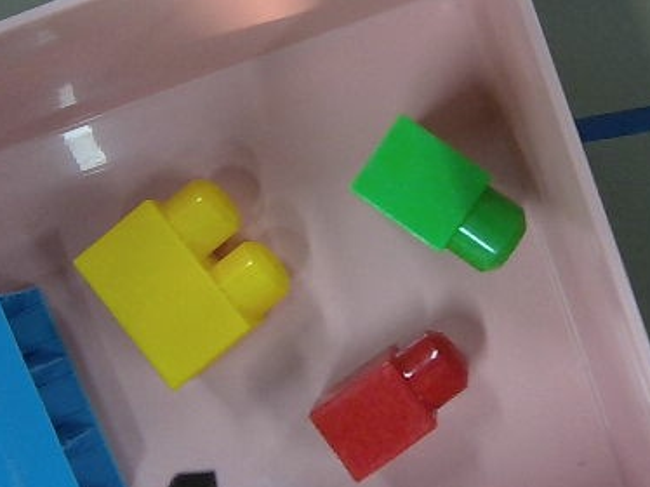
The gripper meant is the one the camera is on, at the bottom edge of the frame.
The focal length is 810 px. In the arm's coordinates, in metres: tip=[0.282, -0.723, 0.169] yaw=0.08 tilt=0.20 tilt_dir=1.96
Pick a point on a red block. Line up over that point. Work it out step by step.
Red block: at (379, 411)
Spot straight below the gripper: (457, 375)
Offset right in the image ≈ -0.029 m
Offset up in the image ≈ -0.012 m
Image right, in the arm's axes = (cos(yaw), sin(yaw)) = (cos(0.08), sin(0.08)) = (0.997, 0.080)
Image up, in the arm's axes = (-sin(yaw), cos(yaw)) = (-0.080, 0.997)
Move = offset right × image right + offset up × image up = -0.029 × (0.997, 0.080) + (-0.012) × (-0.080, 0.997) = (-0.028, -0.014) m
Goal = tip + move = (0.282, -0.723) + (-0.028, -0.014) = (0.254, -0.737) m
Length of the move = √((-0.028)² + (-0.014)²) = 0.031 m
Lined up to begin with (within 0.02 m)? 0.031 ≥ 0.02, so no
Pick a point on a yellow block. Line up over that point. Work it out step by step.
Yellow block: at (185, 305)
Spot straight below the gripper: (457, 375)
Offset right in the image ≈ -0.100 m
Offset up in the image ≈ 0.029 m
Image right, in the arm's axes = (cos(yaw), sin(yaw)) = (cos(0.08), sin(0.08)) = (0.997, 0.080)
Image up, in the arm's axes = (-sin(yaw), cos(yaw)) = (-0.080, 0.997)
Move = offset right × image right + offset up × image up = -0.100 × (0.997, 0.080) + 0.029 × (-0.080, 0.997) = (-0.102, 0.021) m
Goal = tip + move = (0.282, -0.723) + (-0.102, 0.021) = (0.180, -0.702) m
Length of the move = √((-0.102)² + 0.021²) = 0.104 m
Lined up to begin with (within 0.02 m)? 0.104 ≥ 0.02, so no
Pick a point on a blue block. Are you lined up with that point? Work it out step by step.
Blue block: at (19, 432)
Spot straight below the gripper: (457, 375)
Offset right in the image ≈ -0.165 m
Offset up in the image ≈ -0.017 m
Image right, in the arm's axes = (cos(yaw), sin(yaw)) = (cos(0.08), sin(0.08)) = (0.997, 0.080)
Image up, in the arm's axes = (-sin(yaw), cos(yaw)) = (-0.080, 0.997)
Move = offset right × image right + offset up × image up = -0.165 × (0.997, 0.080) + (-0.017) × (-0.080, 0.997) = (-0.163, -0.030) m
Goal = tip + move = (0.282, -0.723) + (-0.163, -0.030) = (0.119, -0.753) m
Length of the move = √((-0.163)² + (-0.030)²) = 0.166 m
Lined up (within 0.02 m)? 0.166 ≥ 0.02, so no
